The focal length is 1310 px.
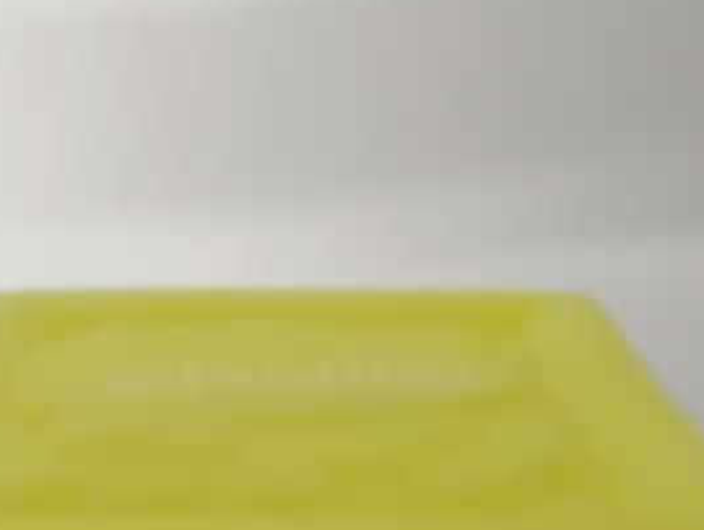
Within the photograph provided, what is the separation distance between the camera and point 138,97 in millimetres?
296

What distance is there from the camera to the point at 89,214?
301mm

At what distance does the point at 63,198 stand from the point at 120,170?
15mm

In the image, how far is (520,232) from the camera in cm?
30.5

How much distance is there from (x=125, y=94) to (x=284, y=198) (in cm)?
4.2

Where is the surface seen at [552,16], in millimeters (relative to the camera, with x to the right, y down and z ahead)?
(43, -54, 296)

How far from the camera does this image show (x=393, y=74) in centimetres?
29.7

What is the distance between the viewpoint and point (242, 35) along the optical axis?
11.57 inches

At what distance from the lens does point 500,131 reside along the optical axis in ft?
0.985

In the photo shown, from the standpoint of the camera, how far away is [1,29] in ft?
0.959

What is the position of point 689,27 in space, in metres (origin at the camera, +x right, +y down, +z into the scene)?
(0.073, -0.051, 0.297)

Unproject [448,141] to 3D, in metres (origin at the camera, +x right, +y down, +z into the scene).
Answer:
(0.021, -0.027, 0.300)

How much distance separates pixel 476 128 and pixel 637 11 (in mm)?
42

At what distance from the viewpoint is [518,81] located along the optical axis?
0.298m

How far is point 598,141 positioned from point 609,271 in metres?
0.030

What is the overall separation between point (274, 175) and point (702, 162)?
0.096 m

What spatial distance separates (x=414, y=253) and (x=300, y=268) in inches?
1.05

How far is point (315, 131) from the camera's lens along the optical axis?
0.299 metres
